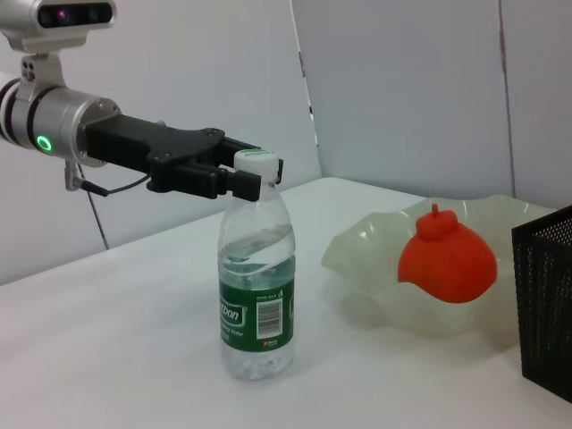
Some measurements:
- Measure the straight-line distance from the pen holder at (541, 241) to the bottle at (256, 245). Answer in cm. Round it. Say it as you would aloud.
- nineteen centimetres
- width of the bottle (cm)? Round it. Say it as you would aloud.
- six centimetres
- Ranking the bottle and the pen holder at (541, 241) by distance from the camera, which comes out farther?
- the bottle
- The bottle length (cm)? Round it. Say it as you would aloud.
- eighteen centimetres
